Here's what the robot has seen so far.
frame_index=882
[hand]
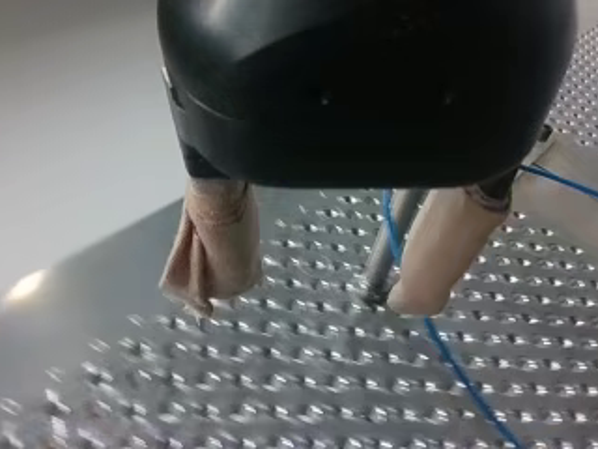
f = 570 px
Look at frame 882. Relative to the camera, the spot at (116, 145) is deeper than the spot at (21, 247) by 7.1 centimeters.
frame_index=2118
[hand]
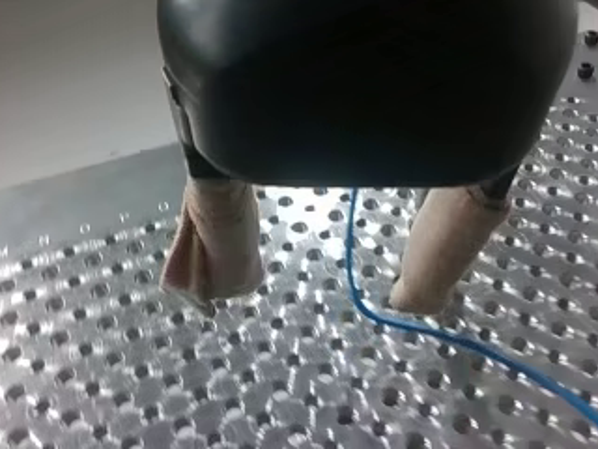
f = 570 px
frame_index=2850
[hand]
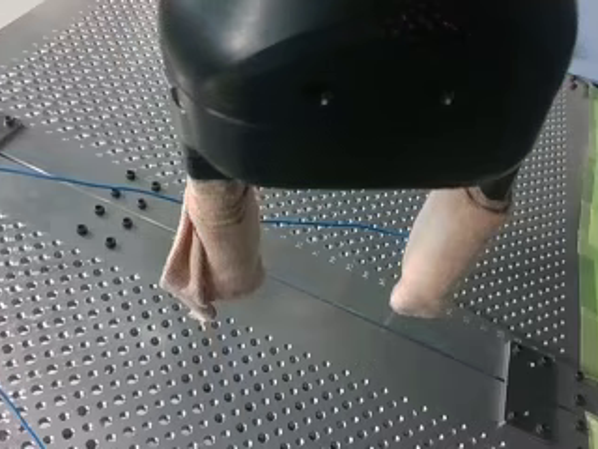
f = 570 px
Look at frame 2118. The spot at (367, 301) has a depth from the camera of 25.5 centimeters.
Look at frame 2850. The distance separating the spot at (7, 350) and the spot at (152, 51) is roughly 45.5 centimeters.
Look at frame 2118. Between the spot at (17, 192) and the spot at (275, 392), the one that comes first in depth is the spot at (275, 392).
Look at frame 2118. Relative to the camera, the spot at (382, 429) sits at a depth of 21.5 centimeters.
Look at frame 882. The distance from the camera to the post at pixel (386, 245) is 27.1 centimeters.
